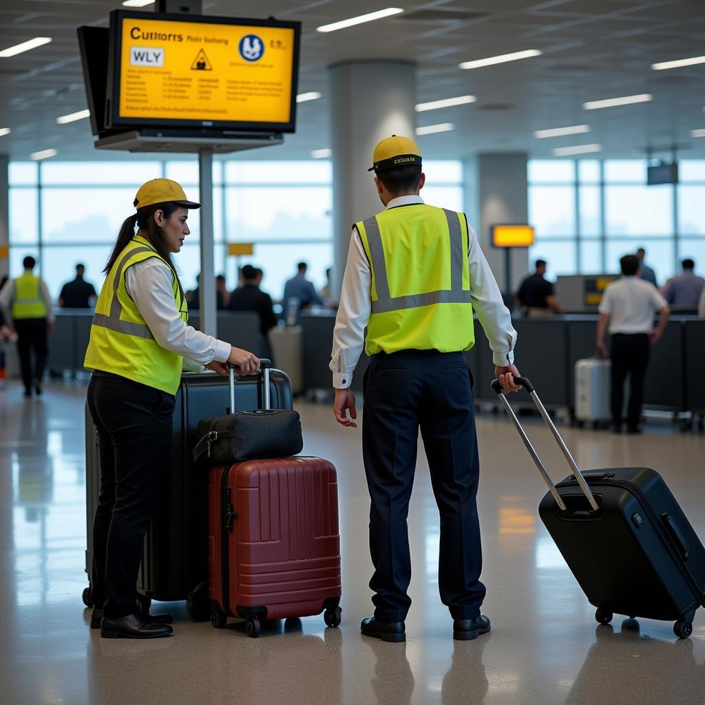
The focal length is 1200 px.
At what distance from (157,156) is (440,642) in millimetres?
21589

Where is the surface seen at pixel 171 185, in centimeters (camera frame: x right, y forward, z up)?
(-66, 438, 61)

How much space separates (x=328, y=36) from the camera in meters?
13.0

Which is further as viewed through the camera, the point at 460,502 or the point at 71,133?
the point at 71,133

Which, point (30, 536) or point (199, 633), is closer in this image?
point (199, 633)

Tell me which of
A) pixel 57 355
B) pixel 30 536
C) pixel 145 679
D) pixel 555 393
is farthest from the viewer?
pixel 57 355

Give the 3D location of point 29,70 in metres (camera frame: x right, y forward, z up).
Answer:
(-3.93, 14.62, 3.43)

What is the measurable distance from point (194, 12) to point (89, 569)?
435cm

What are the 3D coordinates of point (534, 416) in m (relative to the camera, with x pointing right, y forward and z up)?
(1.89, 12.45, -0.66)

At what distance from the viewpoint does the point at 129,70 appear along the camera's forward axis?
22.4 ft

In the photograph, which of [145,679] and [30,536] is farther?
[30,536]

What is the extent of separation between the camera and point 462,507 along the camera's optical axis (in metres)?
4.18

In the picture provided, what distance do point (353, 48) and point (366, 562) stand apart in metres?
9.24

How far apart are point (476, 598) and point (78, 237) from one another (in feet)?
73.6

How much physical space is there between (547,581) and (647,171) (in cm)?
1938

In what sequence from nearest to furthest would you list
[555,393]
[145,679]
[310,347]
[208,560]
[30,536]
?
[145,679], [208,560], [30,536], [555,393], [310,347]

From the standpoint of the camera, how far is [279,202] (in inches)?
1046

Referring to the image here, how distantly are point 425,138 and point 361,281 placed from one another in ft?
62.0

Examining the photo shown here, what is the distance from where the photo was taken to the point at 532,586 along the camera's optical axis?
5.07 meters

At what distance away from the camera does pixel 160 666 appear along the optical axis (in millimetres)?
3928

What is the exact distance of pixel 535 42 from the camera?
13.6 metres

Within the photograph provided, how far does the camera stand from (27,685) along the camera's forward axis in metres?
3.76

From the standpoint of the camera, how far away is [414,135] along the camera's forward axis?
1452 cm
